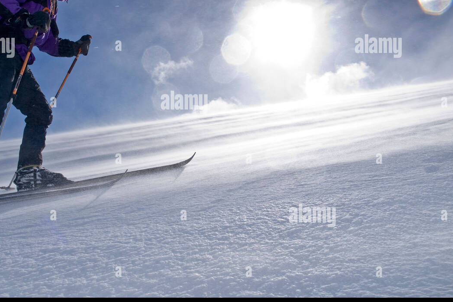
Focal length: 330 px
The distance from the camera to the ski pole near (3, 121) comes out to 1.9 m.
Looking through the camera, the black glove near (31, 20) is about 1.9 m away.
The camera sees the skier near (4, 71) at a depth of 2.0 m.
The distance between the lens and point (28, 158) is 2.2 m.
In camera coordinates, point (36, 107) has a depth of 2.3 m.
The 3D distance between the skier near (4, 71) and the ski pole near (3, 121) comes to 0.3 m.
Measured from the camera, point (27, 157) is 2.2 m away.
